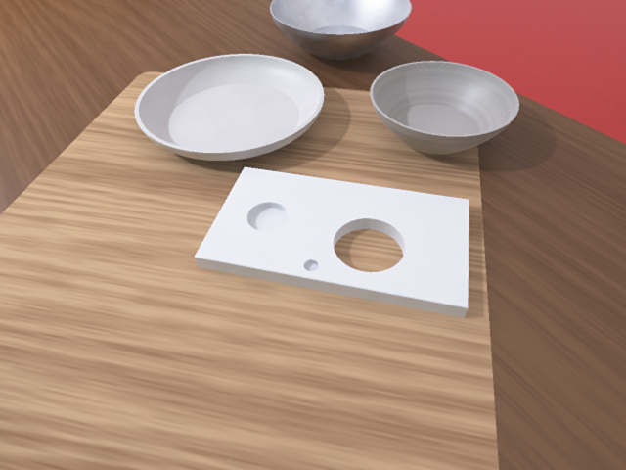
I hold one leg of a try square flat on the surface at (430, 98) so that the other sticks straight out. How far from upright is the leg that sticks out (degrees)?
46
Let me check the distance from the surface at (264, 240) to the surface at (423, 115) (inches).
7.9
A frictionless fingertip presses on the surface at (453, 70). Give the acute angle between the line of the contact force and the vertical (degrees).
67
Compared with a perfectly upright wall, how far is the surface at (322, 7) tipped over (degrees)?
45
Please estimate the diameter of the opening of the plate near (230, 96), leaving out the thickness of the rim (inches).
6.3
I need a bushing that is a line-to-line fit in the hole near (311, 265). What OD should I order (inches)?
0.4
